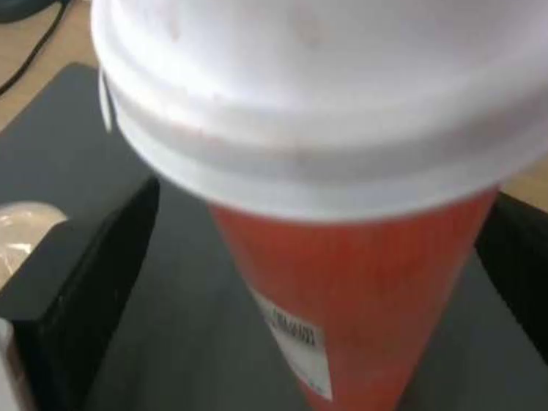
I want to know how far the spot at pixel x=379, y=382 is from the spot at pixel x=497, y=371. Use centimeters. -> My estimate is 11.4 centimeters.
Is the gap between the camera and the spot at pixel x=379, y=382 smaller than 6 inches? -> Yep.
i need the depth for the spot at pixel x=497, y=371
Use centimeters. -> It's about 18.5 centimeters away.
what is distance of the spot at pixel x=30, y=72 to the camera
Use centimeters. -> 41.8 centimeters or so.
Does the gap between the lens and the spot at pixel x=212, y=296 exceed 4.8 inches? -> Yep.
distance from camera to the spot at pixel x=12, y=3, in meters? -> About 0.477 meters.
